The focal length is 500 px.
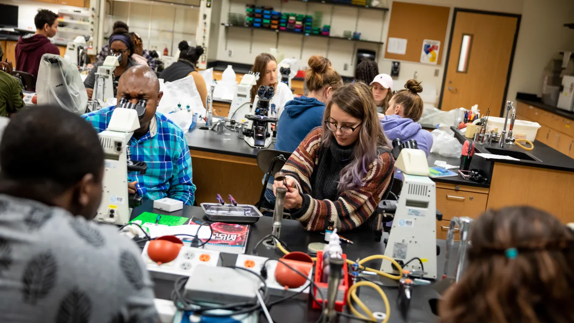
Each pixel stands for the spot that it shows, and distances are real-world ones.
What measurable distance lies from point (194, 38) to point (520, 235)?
7614mm

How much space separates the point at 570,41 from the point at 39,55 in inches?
287

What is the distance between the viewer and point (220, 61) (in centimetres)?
797

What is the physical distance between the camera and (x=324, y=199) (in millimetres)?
2053

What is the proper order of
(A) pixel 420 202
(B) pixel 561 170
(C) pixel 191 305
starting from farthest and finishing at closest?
(B) pixel 561 170
(A) pixel 420 202
(C) pixel 191 305

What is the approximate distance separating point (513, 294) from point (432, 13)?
739 centimetres

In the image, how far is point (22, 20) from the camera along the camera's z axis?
8453mm

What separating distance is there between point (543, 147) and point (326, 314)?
3.59 meters

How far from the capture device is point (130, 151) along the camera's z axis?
226 cm

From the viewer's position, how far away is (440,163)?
3.75 metres

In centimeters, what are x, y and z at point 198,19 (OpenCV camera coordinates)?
(-133, -213, 752)

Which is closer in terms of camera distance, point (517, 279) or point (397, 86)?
point (517, 279)

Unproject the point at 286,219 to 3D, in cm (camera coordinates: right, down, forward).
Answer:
(0, 24, 204)

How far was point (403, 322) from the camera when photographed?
4.44 ft

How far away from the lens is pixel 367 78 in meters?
4.72

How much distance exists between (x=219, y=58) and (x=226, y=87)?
2.82 m

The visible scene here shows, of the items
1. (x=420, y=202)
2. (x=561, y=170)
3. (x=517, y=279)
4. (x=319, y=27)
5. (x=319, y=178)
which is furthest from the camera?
(x=319, y=27)

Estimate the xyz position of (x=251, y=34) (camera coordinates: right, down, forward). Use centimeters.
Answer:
(-56, -197, 782)

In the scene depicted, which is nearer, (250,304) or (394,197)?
(250,304)

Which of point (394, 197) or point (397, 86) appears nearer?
point (394, 197)

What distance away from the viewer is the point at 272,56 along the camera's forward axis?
4.41 meters

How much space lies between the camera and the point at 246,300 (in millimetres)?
1237

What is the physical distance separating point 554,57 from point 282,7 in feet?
13.6
